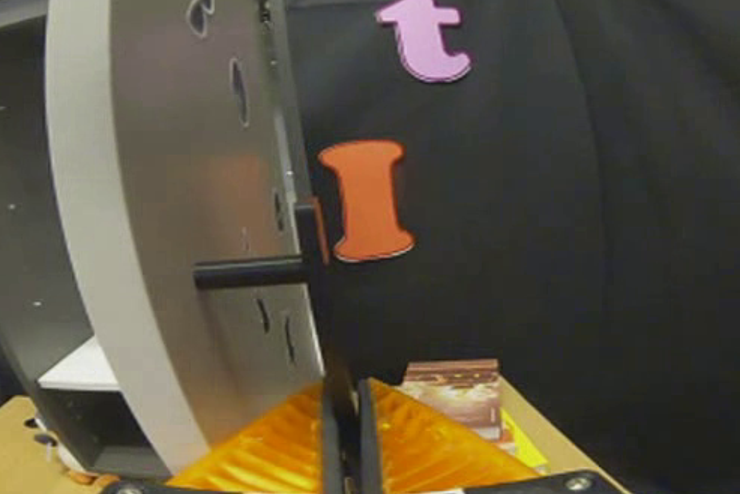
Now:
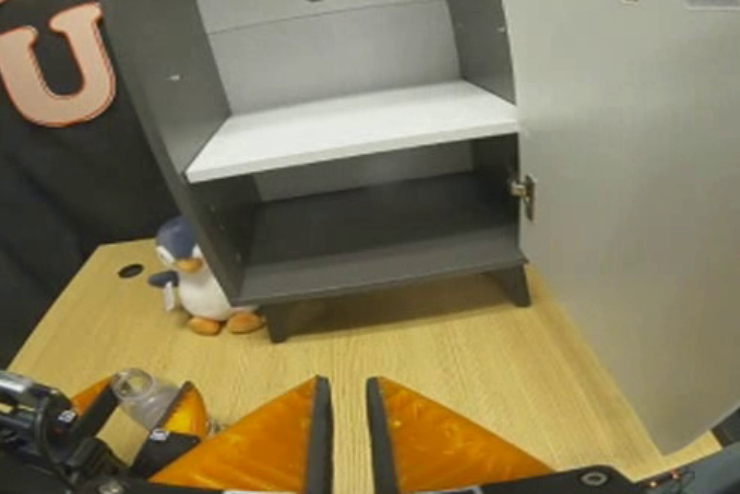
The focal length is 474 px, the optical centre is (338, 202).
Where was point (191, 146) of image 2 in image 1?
[48, 355]
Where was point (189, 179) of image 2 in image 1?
[39, 384]
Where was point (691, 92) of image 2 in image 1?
hidden
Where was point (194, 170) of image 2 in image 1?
[44, 378]
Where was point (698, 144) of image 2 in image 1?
hidden
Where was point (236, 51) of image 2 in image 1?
hidden
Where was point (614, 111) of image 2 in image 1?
hidden
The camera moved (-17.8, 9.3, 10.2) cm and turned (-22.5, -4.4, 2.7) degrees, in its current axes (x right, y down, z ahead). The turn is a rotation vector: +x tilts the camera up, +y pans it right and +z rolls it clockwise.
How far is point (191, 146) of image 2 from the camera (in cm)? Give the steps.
Same point in image 1: (48, 355)
Lens distortion: too large to triangulate
Depth ≈ 52.0 cm
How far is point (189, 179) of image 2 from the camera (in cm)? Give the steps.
Same point in image 1: (39, 384)
Lens distortion: too large to triangulate
Depth ≈ 48.5 cm
